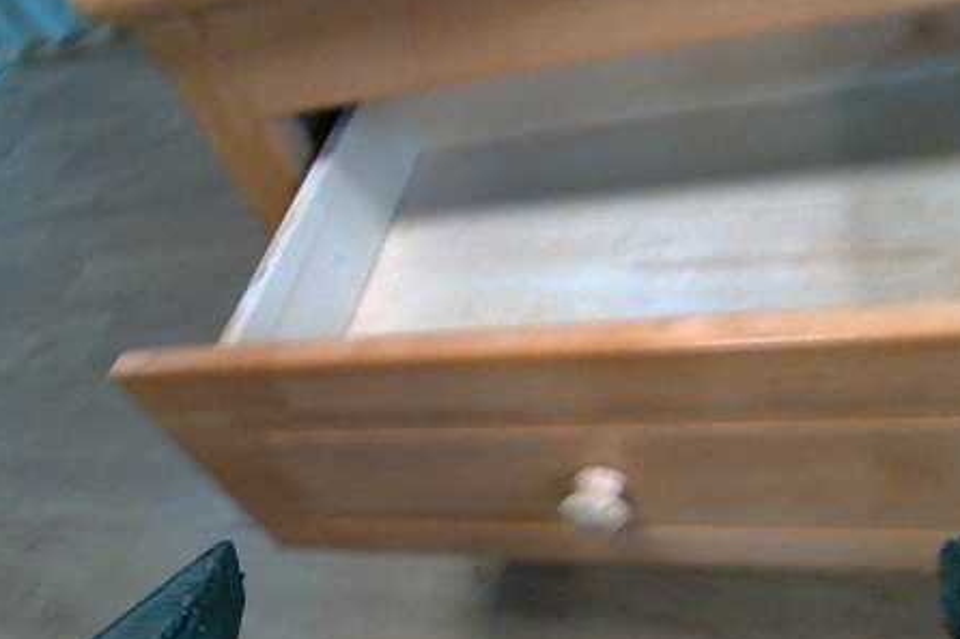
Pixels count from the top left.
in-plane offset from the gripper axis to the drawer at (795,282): Right: 12.6 cm; down: 9.6 cm
